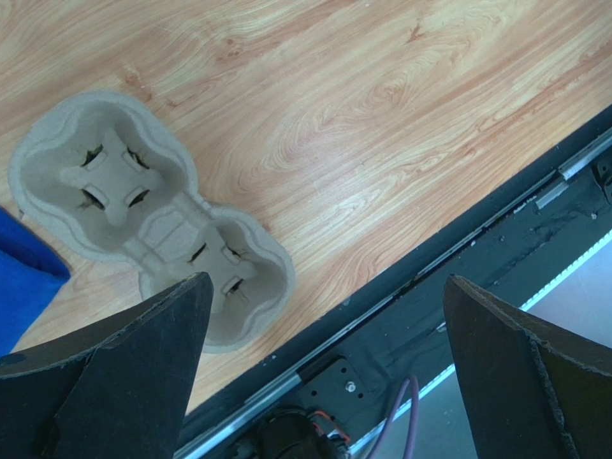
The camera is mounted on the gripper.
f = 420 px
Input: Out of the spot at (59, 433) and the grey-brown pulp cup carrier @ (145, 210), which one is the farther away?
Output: The grey-brown pulp cup carrier @ (145, 210)
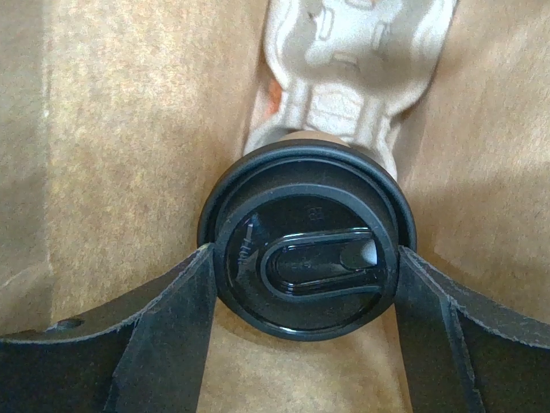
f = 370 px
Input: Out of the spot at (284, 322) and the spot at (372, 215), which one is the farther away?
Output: The spot at (284, 322)
